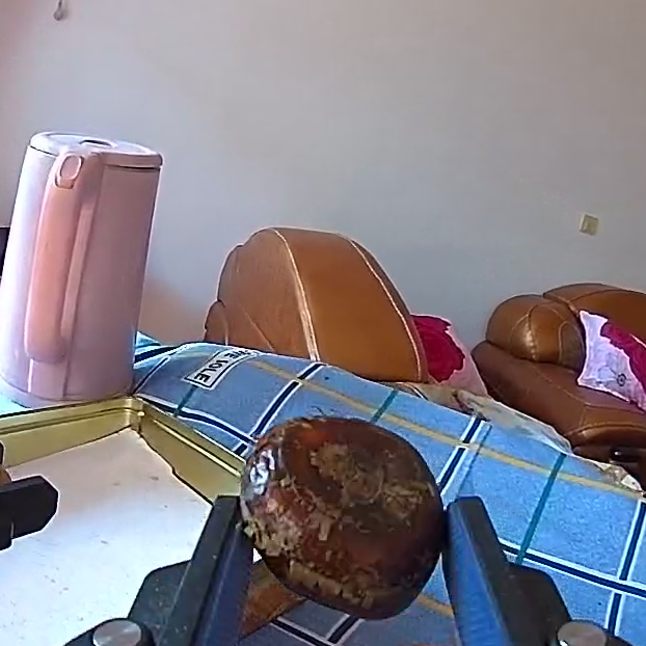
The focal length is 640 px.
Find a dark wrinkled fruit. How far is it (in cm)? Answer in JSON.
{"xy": [341, 516], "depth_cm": 10.6}
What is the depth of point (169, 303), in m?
2.579
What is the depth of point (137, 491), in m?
0.408
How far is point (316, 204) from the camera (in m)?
2.587
